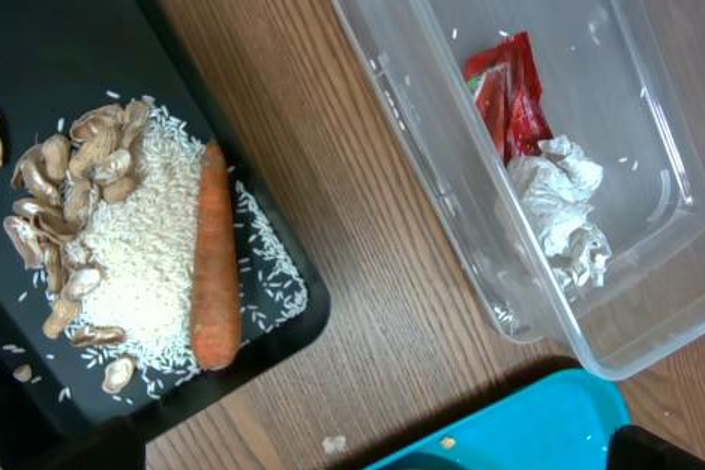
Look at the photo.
To grasp the carrot, the gripper must open about 2.1 cm.
At full length, the carrot measures close to 12.4 cm.
The camera is separated from the carrot by 26.5 cm.
